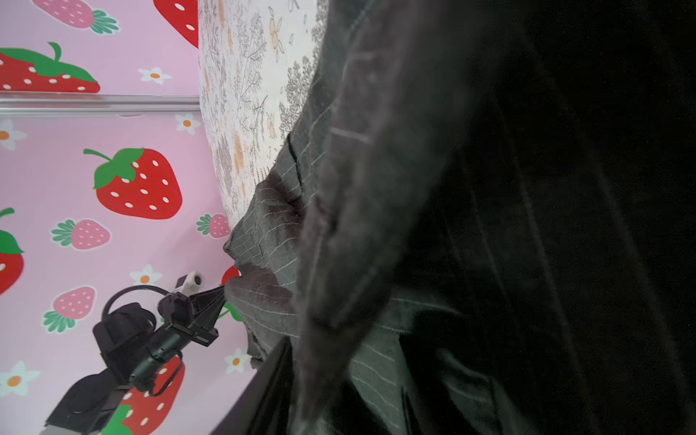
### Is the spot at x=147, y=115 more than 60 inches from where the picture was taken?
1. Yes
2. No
2

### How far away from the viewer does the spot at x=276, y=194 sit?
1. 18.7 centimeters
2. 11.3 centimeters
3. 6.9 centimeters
1

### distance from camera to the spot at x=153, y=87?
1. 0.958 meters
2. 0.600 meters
2

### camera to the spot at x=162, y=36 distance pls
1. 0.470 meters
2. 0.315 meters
1

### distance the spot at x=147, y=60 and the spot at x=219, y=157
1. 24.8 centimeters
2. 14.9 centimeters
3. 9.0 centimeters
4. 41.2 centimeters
1

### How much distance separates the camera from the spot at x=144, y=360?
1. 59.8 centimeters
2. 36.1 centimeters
2

